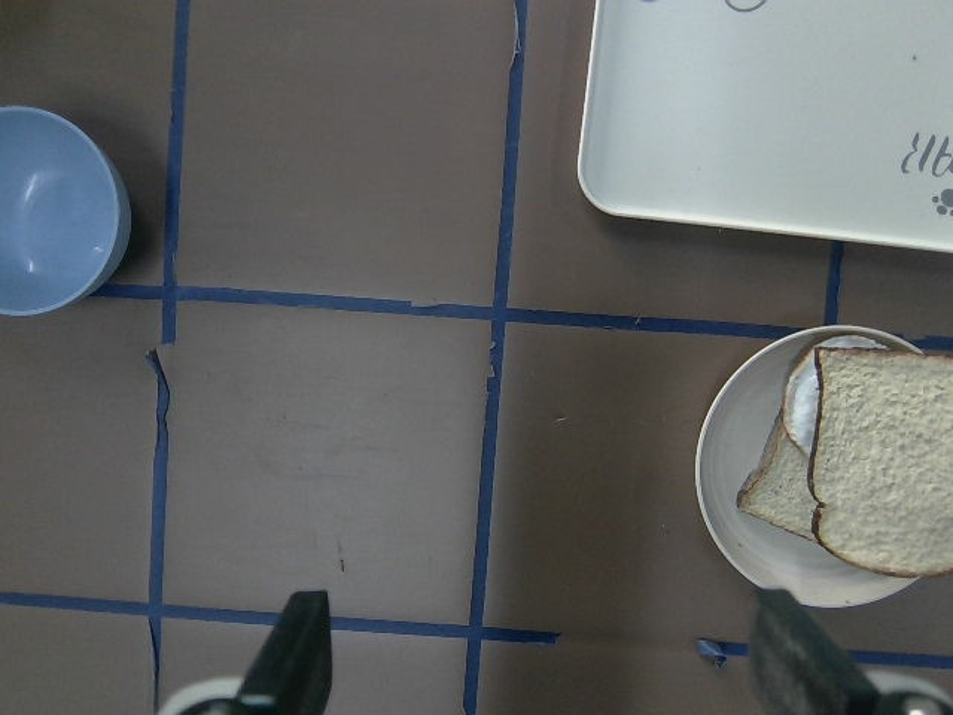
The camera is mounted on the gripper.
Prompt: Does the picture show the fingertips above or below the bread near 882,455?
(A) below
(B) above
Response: (A)

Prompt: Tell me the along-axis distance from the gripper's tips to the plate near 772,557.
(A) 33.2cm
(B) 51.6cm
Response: (A)

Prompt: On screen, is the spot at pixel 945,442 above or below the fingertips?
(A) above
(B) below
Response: (A)

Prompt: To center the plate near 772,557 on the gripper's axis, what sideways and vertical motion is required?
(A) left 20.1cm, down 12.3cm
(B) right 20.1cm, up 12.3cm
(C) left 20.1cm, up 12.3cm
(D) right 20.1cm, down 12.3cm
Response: (D)

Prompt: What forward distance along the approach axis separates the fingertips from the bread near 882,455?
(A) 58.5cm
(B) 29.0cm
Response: (B)

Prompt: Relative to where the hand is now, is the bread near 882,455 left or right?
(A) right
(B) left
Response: (A)

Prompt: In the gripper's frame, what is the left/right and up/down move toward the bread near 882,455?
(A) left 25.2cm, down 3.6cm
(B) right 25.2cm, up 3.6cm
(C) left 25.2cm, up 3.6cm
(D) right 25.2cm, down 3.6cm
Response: (D)

